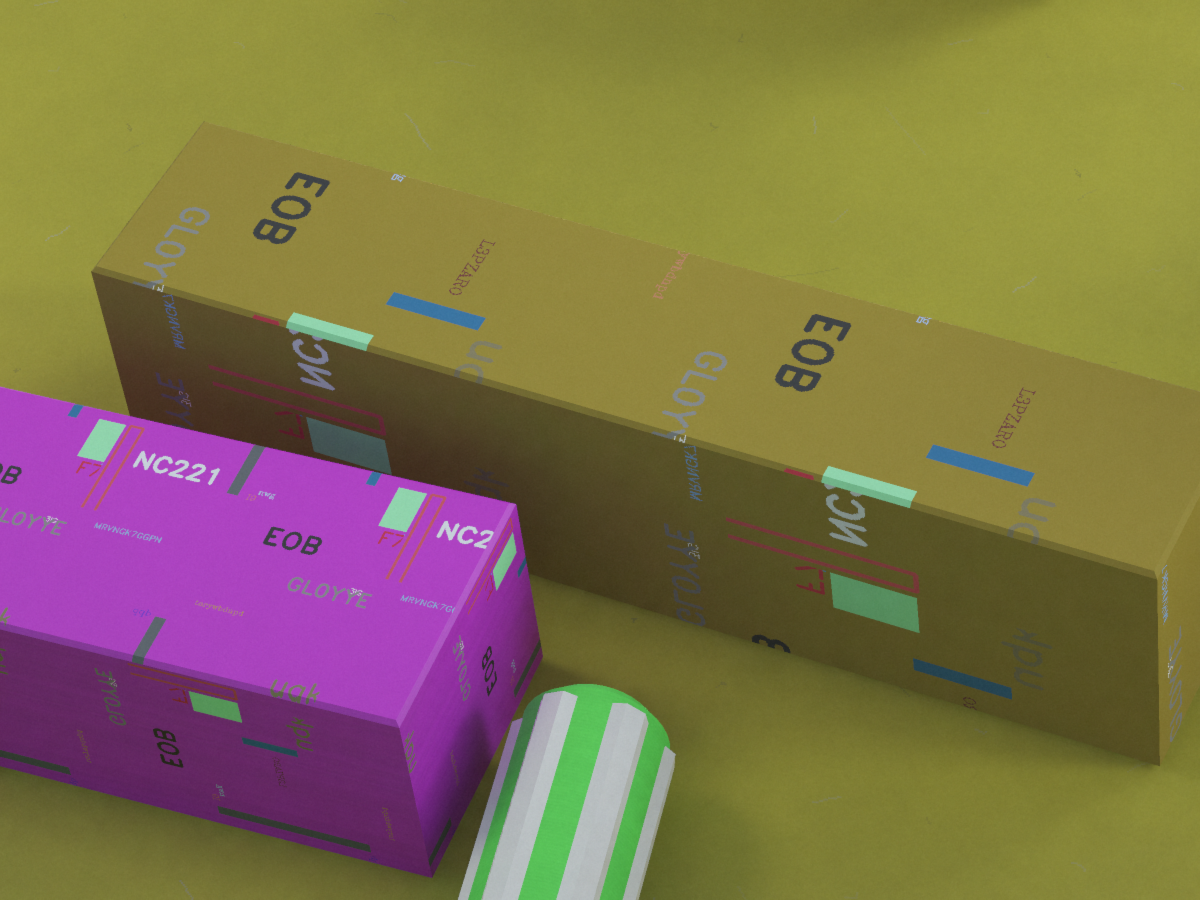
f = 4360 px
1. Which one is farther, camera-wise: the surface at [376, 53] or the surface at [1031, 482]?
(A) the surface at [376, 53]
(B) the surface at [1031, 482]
(A) the surface at [376, 53]
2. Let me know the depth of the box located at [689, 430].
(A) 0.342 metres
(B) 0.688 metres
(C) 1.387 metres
(B) 0.688 metres
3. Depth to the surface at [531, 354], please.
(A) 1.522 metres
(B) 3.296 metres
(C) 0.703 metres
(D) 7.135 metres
(C) 0.703 metres
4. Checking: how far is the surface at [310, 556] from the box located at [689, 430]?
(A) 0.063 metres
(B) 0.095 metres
(A) 0.063 metres
